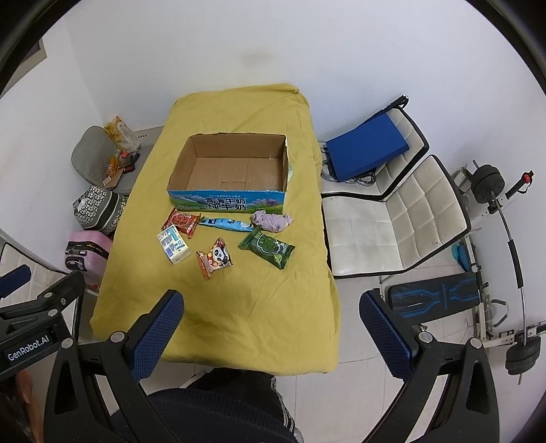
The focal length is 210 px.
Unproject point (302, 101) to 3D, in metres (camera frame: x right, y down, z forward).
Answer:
(0.150, -0.636, 0.909)

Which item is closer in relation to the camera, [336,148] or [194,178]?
[194,178]

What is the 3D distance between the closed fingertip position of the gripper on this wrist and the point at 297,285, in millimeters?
375

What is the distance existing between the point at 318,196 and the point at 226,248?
1.051ft

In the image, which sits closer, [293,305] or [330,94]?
[293,305]

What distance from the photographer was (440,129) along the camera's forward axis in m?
0.966

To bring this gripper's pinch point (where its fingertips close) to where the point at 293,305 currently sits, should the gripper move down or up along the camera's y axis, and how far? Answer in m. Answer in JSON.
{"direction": "down", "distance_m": 0.138}

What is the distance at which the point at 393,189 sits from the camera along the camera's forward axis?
969 mm

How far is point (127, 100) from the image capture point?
2.858ft

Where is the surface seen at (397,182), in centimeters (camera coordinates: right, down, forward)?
(63.5, -23.8, 92.6)

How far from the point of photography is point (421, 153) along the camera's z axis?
0.758 meters

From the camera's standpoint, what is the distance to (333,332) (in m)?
0.435

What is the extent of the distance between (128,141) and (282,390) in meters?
1.733

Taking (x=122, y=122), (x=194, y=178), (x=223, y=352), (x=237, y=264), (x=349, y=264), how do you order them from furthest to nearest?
(x=122, y=122)
(x=349, y=264)
(x=194, y=178)
(x=237, y=264)
(x=223, y=352)

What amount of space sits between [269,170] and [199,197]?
0.259m

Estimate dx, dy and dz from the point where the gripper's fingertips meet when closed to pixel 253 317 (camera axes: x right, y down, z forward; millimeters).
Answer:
(-44, 160, 314)

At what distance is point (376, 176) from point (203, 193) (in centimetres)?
96.6

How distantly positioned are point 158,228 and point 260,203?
30.1 cm

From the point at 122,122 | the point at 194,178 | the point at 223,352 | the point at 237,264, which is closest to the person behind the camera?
the point at 223,352

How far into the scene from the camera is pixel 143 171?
66.0 centimetres

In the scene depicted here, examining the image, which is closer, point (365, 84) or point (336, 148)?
point (365, 84)

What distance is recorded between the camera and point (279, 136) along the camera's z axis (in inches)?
25.55

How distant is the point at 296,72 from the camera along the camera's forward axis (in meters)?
0.831

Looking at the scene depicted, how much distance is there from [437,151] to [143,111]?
2014mm

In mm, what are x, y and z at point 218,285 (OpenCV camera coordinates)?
(-127, 133, 478)

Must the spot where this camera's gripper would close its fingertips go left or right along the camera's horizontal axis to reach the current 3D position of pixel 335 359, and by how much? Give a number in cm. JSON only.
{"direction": "right", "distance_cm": 14.6}

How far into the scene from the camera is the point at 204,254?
1.688 feet
